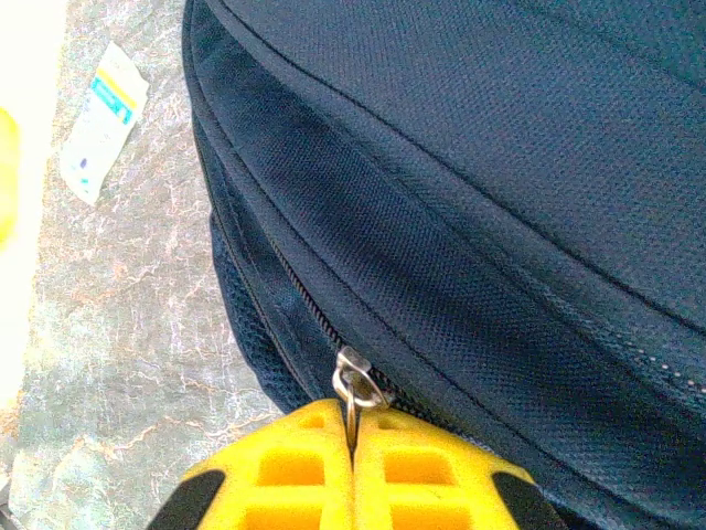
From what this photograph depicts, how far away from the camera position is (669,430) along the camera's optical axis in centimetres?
7.3

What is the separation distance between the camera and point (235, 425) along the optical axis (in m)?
0.268

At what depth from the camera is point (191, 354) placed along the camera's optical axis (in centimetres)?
29.7

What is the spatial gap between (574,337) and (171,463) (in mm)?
310

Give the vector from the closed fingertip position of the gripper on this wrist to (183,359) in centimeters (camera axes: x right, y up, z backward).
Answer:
(-12.2, -3.4, -20.8)

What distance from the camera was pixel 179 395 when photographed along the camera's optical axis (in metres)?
0.302

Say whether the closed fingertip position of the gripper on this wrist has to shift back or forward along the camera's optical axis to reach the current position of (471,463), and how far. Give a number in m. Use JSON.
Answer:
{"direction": "back", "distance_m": 0.027}

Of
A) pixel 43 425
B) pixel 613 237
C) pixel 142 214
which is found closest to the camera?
pixel 613 237

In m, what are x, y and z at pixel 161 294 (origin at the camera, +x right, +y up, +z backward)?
(-0.146, -0.025, -0.321)

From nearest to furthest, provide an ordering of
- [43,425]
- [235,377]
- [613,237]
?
[613,237]
[235,377]
[43,425]

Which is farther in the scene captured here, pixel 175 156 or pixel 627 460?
pixel 175 156

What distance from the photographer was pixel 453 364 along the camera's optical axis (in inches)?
3.27

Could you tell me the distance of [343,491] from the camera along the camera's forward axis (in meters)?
0.059

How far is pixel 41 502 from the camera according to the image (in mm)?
415

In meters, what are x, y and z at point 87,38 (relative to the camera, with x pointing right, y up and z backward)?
(-0.268, 0.221, -0.424)

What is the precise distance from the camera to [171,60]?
0.334 meters

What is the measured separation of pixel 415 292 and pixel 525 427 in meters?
0.033

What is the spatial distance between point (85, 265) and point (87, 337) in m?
0.066

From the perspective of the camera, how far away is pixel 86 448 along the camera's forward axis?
0.372m

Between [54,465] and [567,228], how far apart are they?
1.652ft

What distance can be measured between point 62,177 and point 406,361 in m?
0.474

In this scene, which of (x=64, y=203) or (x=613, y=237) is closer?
(x=613, y=237)

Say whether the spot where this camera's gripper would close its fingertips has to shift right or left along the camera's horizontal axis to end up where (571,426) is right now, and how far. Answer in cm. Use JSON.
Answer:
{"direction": "right", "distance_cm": 3.9}

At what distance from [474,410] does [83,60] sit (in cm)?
51.0

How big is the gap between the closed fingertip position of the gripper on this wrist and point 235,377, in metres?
0.196

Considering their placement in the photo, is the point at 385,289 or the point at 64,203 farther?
the point at 64,203

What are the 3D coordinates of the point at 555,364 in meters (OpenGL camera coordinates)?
(0.037, -0.019, -0.080)
